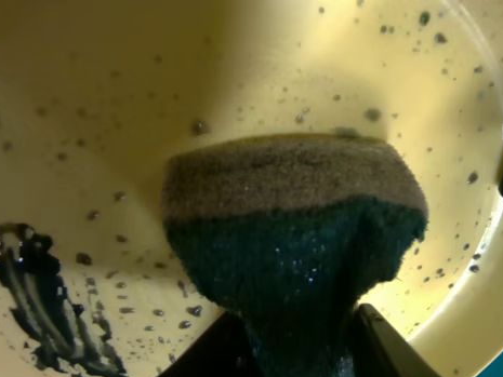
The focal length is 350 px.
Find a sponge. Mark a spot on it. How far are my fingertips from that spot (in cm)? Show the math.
Where the fingertips would meet: pixel (298, 320), depth ≈ 9.5 cm
Sponge: pixel (294, 211), depth ≈ 6.2 cm
Ahead = object depth - fingertip depth = 6.2 - 9.5 = -3.3 cm
Right of the fingertips ≈ 0.0 cm
Down from the fingertips ≈ -3.1 cm
Straight-line distance = √(ahead² + right² + down²) = √((-3.3)² + 0.0² + (-3.1)²) = 4.5 cm
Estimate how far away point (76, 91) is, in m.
0.065
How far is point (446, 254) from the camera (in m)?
0.116
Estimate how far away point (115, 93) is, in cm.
6.7
